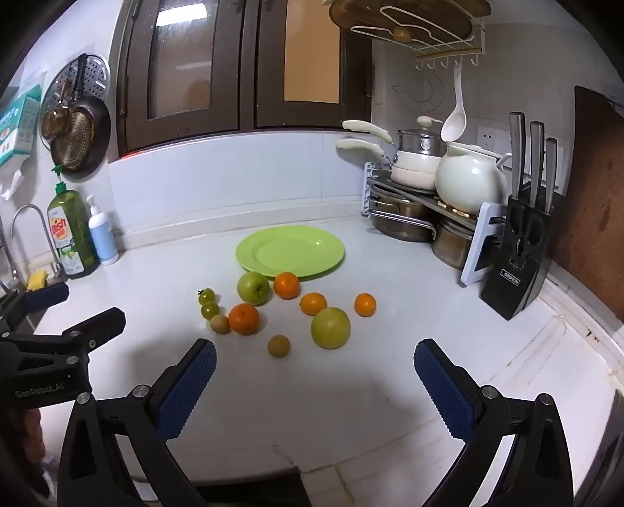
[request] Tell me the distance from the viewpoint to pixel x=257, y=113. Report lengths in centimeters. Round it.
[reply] 54 cm
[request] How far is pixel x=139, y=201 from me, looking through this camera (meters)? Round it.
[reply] 0.49 m
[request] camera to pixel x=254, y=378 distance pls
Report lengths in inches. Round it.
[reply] 10 in
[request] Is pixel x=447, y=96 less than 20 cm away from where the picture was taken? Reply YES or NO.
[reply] NO
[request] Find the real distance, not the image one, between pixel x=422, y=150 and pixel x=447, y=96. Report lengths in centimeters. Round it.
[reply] 20 cm
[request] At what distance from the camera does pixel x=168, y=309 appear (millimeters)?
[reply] 338 mm
